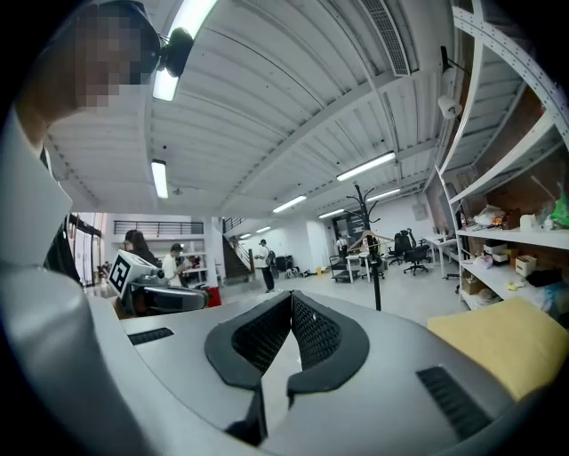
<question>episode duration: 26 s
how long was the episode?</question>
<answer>26 s</answer>
<question>Which is closer to the camera if you compare the rack @ <373, 267> and point <348, 266>?</question>
<answer>the rack @ <373, 267></answer>
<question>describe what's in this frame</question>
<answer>A fisheye view past open gripper jaws into a white workshop-style office with a few people, shelves on the right, desks and chairs at the back, and strip lights on the ceiling.</answer>
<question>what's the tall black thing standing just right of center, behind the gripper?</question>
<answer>a coat rack</answer>
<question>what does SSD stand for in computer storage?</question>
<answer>solid-state drive</answer>
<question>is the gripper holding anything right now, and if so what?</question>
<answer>nothing, it's empty</answer>
<question>What's the camera's distance to point <183, 183>? Report lengths in m.</question>
<answer>around 2.47m</answer>
<question>depth of point <348, 283>
Report lengths in m.</question>
<answer>around 3.54m</answer>
<question>How much distance lies between the rack @ <373, 267> and point <389, 207>, point to point? Report lengths in m.</question>
<answer>around 5.49m</answer>
